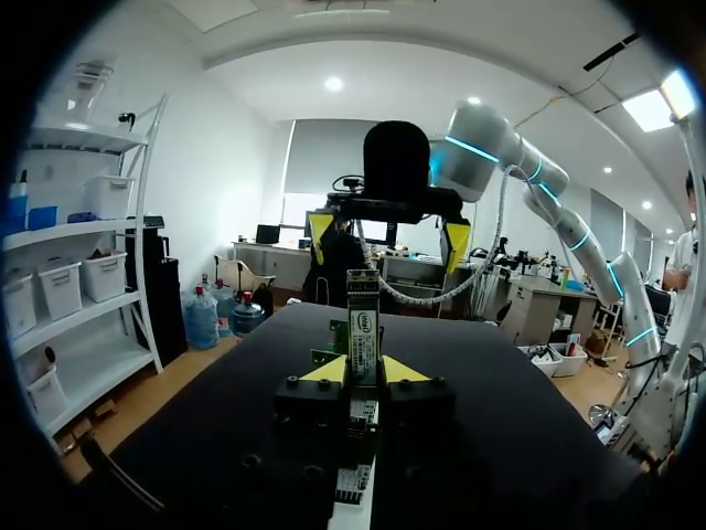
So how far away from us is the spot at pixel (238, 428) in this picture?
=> The spot at pixel (238, 428) lies at roughly 0.22 m from the camera.
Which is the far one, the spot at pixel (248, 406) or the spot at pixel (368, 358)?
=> Looking at the spot at pixel (248, 406) and the spot at pixel (368, 358), the one further back is the spot at pixel (248, 406).
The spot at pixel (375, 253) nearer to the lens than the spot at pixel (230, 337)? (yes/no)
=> no
